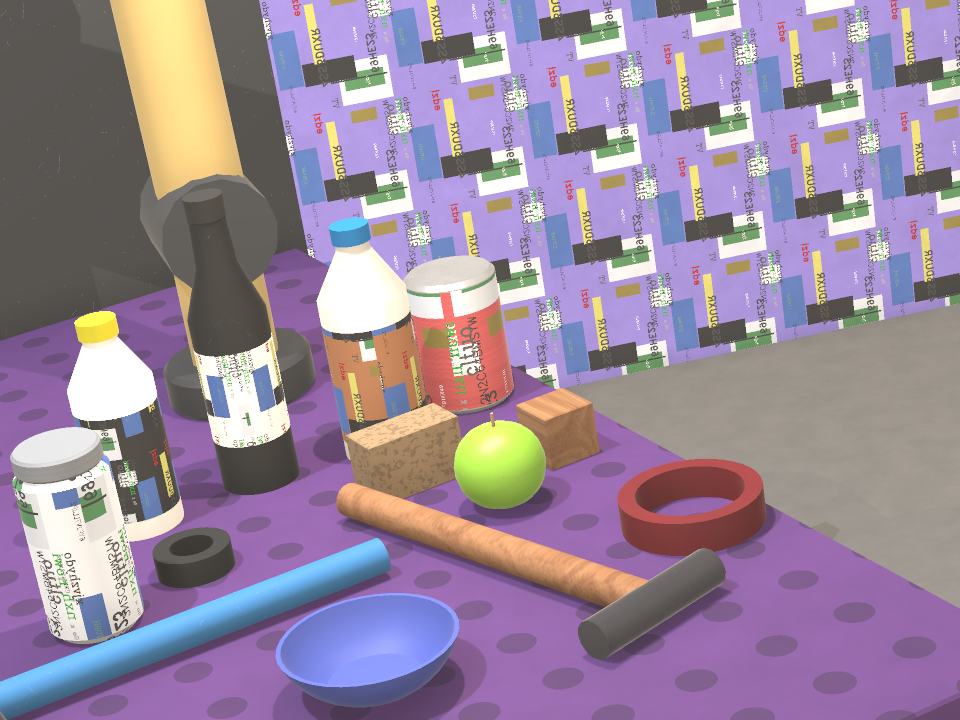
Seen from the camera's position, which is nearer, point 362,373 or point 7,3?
point 362,373

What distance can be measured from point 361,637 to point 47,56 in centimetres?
84.6

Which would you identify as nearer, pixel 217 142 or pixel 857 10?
pixel 217 142

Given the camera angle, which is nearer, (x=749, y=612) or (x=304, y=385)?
(x=749, y=612)

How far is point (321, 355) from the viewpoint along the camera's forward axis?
1.954m

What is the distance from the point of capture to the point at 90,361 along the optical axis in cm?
162.0

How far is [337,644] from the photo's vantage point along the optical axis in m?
1.433

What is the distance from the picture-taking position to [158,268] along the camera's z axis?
217.9 centimetres

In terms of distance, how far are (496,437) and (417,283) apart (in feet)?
0.708

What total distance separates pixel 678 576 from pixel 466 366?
39.2cm

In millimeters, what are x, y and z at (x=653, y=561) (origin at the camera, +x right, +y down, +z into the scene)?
(116, 135, 1500)

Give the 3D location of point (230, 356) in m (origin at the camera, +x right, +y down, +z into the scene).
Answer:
(-0.185, -0.003, 1.659)

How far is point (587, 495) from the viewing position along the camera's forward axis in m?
1.610

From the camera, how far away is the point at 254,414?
1678 millimetres

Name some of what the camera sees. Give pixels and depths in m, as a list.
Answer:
- cube (561, 426): 1.651 m
- bottle (367, 333): 1.675 m

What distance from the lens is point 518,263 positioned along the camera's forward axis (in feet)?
13.644

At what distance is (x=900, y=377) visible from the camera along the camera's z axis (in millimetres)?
4061

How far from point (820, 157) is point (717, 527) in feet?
9.132
